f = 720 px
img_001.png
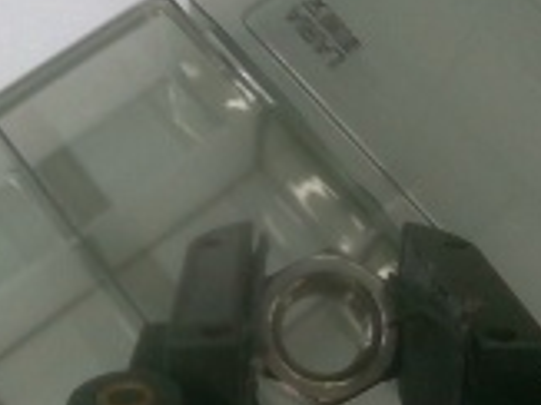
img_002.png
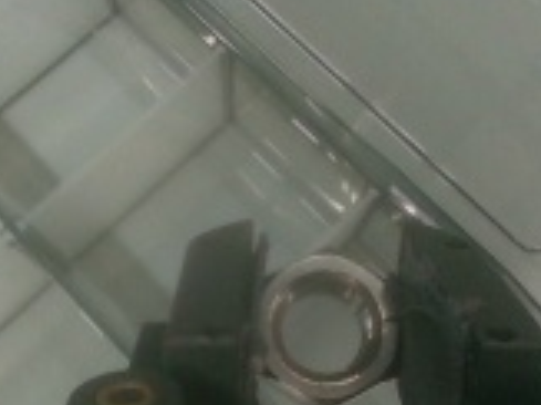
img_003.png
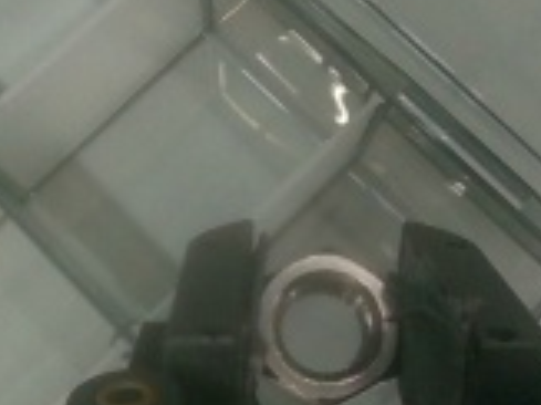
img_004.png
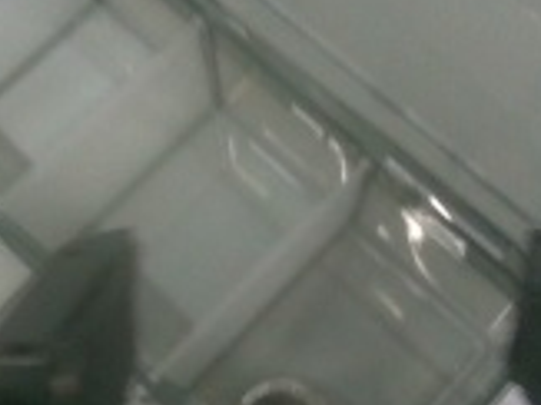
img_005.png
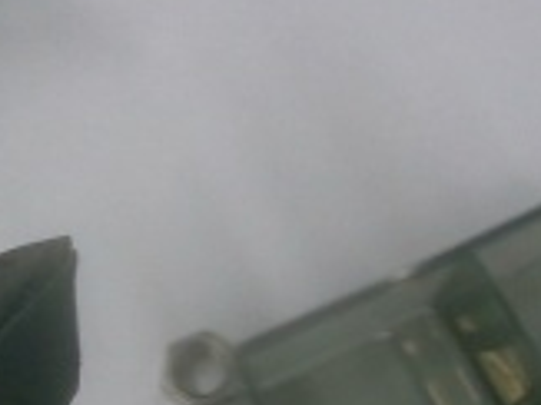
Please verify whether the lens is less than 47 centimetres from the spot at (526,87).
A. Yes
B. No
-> A
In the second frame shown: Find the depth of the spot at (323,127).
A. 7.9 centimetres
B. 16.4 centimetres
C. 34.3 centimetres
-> B
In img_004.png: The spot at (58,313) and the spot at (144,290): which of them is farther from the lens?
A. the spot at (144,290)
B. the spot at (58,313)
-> A
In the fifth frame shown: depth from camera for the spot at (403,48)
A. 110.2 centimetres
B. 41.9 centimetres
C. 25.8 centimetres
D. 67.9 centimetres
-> C
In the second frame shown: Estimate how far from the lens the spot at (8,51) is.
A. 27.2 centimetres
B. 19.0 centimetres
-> B
